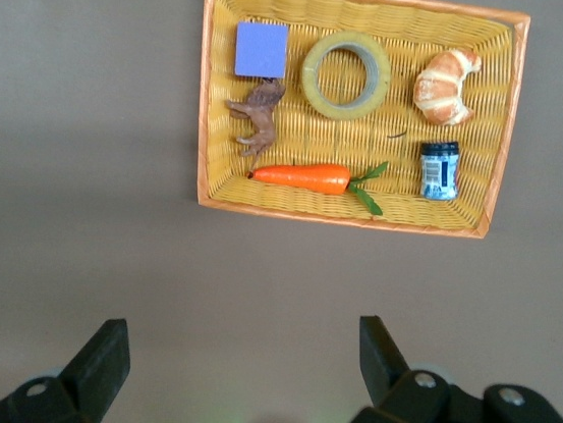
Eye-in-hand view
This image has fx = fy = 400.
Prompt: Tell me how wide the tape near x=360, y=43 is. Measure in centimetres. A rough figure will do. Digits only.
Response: 11

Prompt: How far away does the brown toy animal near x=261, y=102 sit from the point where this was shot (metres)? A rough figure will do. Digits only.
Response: 0.51

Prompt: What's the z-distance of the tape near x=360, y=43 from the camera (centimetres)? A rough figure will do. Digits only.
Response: 48

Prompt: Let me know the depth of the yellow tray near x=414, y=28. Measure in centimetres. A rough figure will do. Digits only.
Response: 49

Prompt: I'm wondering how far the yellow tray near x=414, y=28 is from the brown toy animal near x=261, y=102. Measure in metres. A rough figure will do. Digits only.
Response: 0.21

